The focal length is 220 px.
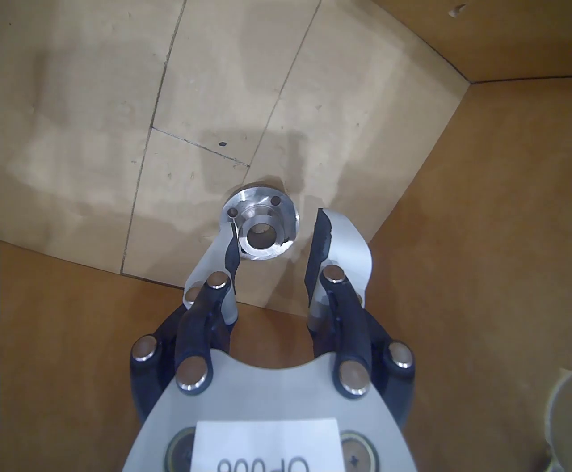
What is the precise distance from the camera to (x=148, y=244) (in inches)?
6.11

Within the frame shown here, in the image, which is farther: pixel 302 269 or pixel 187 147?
pixel 302 269

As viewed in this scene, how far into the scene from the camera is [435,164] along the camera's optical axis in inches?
5.78

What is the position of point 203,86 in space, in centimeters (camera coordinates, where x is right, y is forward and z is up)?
(-4.3, 11.9, 8.0)

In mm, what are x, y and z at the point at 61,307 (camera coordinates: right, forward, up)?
(-133, 124, -49)

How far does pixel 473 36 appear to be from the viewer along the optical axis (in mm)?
92

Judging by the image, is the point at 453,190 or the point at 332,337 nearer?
the point at 332,337

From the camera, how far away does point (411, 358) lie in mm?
65

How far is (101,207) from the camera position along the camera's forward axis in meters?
0.139

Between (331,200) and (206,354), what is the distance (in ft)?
0.420

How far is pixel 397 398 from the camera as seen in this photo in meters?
0.057

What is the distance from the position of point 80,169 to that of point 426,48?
0.227 m

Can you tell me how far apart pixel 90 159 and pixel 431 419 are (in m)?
0.241

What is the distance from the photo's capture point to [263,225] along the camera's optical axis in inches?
6.01

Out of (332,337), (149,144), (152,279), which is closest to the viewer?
(332,337)

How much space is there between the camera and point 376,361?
0.067 metres

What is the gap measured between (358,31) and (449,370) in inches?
7.48
